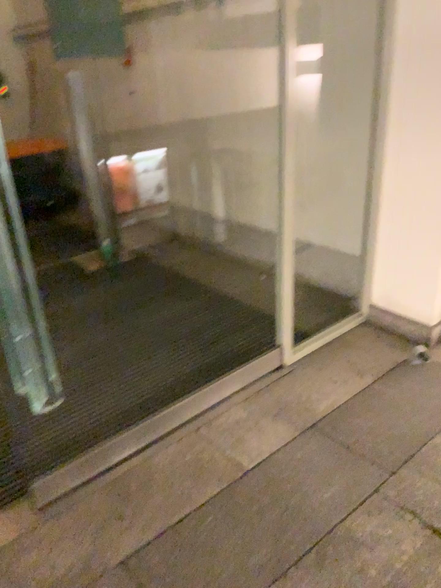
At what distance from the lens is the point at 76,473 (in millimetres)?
1747

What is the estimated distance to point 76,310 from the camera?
10.0 feet

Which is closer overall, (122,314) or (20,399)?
(20,399)

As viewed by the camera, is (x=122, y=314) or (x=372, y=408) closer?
(x=372, y=408)

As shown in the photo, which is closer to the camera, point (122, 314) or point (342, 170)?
point (342, 170)

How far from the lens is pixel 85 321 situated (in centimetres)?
291

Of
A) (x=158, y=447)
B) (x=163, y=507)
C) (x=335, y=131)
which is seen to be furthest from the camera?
(x=335, y=131)

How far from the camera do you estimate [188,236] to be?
4.09 m

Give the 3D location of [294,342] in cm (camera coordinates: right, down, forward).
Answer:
(39, 29, 258)

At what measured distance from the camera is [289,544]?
1507 millimetres

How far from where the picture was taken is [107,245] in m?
3.72

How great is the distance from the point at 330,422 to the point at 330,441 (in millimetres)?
113

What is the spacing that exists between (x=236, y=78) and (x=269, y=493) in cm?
247

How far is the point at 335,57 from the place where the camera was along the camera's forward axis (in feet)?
8.62

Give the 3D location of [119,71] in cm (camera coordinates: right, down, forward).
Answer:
(-79, -170, 387)

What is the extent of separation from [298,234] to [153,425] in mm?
1644

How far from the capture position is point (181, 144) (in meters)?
3.81

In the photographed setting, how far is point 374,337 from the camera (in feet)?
8.53

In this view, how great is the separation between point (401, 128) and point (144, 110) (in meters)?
2.18

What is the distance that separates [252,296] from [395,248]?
93cm

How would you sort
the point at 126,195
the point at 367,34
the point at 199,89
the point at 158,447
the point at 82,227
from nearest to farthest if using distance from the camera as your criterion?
the point at 158,447, the point at 367,34, the point at 199,89, the point at 126,195, the point at 82,227

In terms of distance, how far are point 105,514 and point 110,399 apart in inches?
25.3

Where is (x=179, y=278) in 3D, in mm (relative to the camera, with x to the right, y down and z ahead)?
(-283, -68, 3453)
